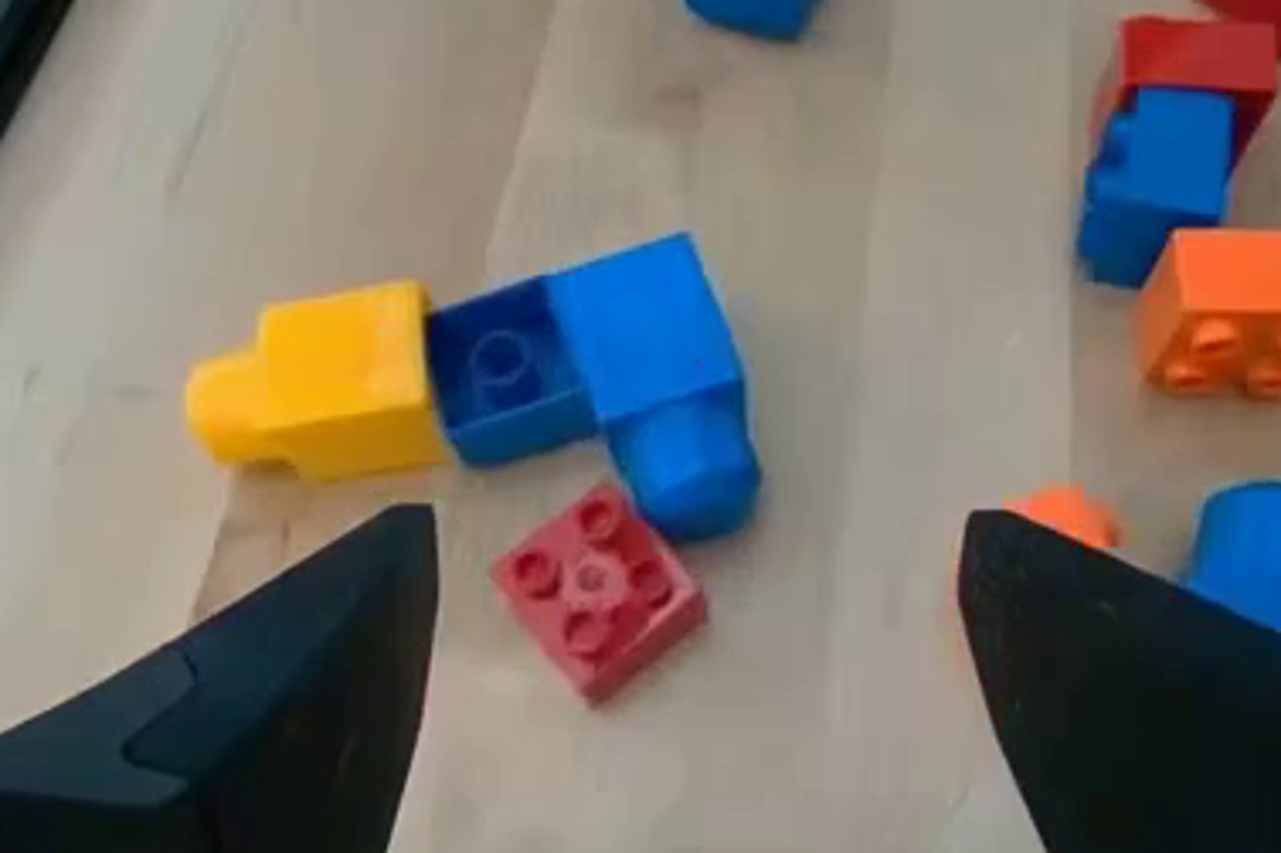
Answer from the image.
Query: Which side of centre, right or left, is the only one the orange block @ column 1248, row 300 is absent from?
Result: left
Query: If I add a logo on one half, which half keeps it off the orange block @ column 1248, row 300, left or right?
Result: left
